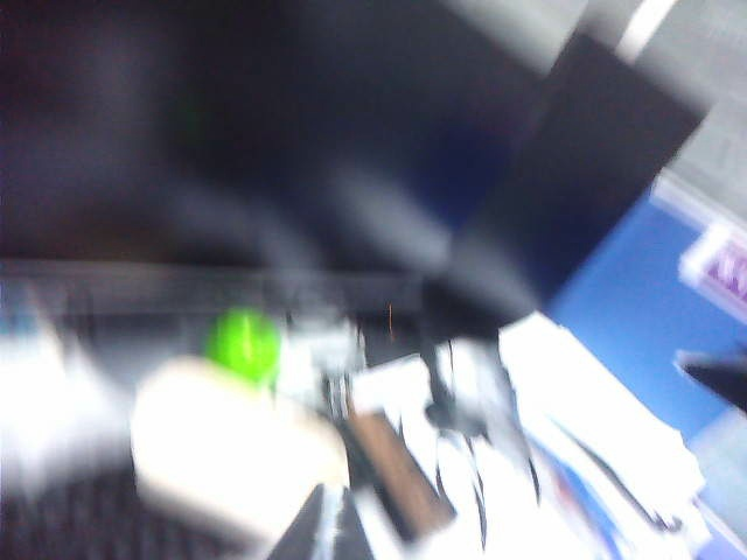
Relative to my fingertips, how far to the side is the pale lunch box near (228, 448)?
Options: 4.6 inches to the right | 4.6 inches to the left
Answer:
4.6 inches to the left
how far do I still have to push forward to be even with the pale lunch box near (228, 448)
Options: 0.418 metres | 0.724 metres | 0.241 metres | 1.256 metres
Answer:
0.241 metres
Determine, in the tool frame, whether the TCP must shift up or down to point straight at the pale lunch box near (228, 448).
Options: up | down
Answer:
down
